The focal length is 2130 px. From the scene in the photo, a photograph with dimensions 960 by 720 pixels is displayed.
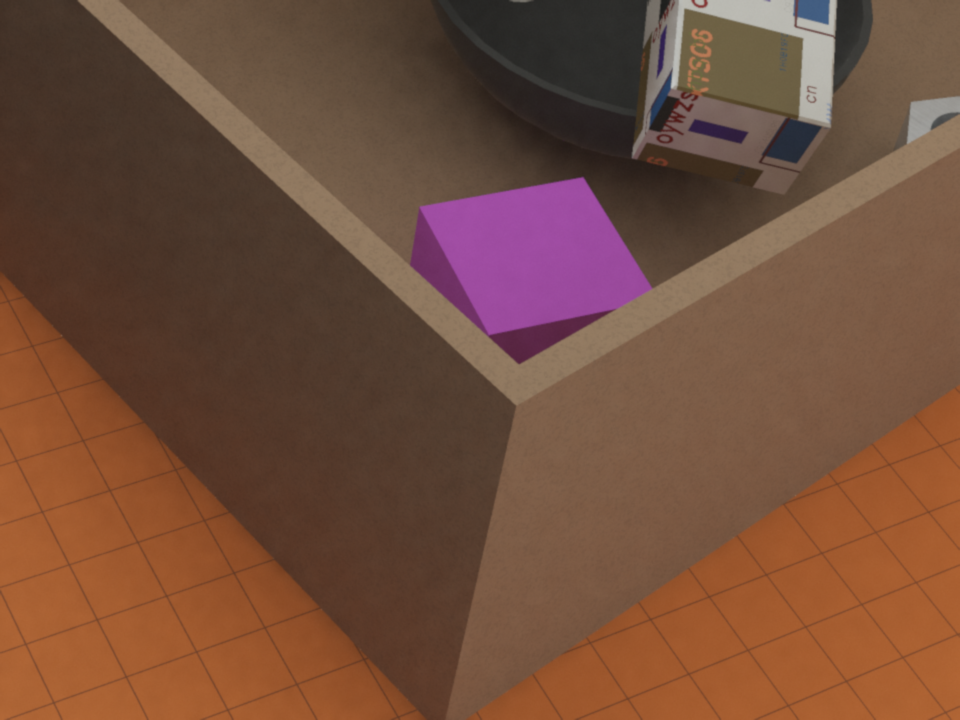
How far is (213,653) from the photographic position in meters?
0.522

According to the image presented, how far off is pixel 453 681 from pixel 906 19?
1.127 feet

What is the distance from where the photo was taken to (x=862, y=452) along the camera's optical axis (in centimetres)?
59.8

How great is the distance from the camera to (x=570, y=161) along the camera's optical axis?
2.165 ft

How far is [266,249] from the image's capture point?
1.566 ft

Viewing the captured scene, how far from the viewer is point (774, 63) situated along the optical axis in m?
0.581

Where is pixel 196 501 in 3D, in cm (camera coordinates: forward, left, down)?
(55.3, 7.4, 3.7)

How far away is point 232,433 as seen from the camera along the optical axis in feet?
1.739

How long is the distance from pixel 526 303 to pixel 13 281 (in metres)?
0.151

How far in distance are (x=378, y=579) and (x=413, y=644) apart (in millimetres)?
18

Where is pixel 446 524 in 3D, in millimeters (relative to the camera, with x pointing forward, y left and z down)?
(468, 7, 36)

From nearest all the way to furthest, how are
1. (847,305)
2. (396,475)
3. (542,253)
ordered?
(396,475) < (847,305) < (542,253)

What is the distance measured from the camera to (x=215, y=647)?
20.58 inches

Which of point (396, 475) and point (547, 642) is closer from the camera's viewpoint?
point (396, 475)

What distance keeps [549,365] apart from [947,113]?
28.0cm

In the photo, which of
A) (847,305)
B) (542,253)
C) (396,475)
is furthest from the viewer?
(542,253)

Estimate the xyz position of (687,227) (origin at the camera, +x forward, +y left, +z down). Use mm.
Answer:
(646, -63, -40)

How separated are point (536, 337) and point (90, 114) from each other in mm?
125

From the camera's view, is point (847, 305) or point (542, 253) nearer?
point (847, 305)

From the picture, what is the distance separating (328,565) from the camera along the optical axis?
0.521 meters

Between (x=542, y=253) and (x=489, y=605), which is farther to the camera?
(x=542, y=253)

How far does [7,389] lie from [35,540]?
5.2cm

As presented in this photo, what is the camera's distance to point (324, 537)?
51.6 cm
